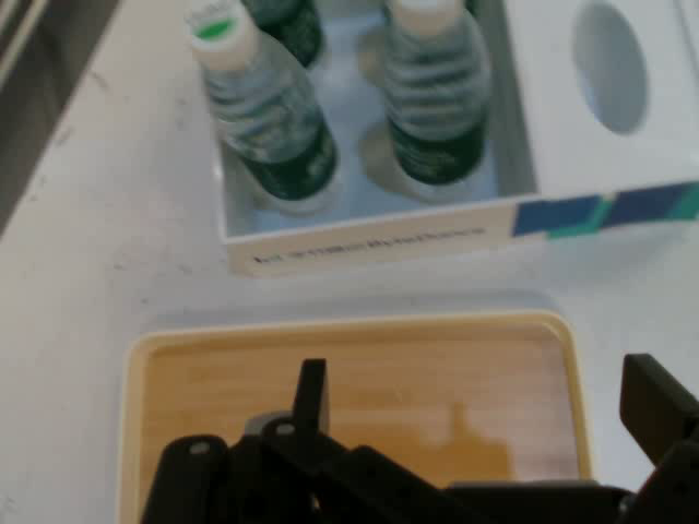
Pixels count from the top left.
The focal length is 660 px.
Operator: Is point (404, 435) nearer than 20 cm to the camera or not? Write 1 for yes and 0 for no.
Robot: 0
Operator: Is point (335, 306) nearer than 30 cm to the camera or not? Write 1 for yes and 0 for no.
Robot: 0
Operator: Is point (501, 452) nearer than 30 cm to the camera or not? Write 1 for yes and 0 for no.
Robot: 0
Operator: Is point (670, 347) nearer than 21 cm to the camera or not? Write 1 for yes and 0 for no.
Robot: 0
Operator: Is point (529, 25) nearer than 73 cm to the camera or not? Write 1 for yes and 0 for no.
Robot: 1
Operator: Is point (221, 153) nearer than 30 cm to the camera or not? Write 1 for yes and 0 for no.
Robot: 0
